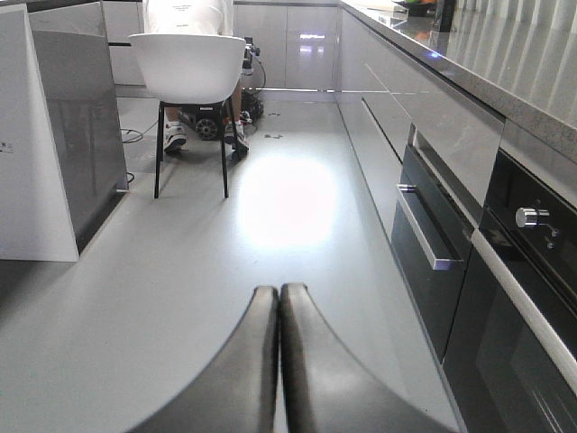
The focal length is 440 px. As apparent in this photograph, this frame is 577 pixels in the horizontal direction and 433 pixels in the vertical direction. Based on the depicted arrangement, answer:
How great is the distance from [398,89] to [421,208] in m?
0.488

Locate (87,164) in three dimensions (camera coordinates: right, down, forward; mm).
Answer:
(-760, -132, 1794)

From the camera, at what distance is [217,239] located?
187.6 centimetres

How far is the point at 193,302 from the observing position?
1.515 meters

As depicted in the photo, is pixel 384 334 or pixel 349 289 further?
pixel 349 289

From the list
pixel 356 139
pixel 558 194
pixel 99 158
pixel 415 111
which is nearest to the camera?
pixel 558 194

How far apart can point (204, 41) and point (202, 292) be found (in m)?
1.070

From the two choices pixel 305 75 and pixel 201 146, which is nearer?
pixel 201 146

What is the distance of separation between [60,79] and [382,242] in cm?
137.3

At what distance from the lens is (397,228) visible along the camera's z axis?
5.355ft

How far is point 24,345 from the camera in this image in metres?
1.333

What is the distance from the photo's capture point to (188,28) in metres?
2.079

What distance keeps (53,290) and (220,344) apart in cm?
64.8

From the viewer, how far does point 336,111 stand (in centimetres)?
366.1

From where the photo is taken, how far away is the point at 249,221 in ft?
6.617

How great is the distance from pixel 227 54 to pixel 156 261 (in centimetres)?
97.1

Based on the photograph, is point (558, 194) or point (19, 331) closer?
point (558, 194)

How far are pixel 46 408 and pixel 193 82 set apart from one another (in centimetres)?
141.4

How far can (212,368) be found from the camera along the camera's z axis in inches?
3.00

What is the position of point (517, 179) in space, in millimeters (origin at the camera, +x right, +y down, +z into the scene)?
(404, -31, 755)

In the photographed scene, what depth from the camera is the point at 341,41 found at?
3431 millimetres

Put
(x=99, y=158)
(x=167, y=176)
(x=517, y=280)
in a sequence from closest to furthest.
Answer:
(x=517, y=280)
(x=99, y=158)
(x=167, y=176)

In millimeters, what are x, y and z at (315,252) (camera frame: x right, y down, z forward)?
(155, 222, 1808)
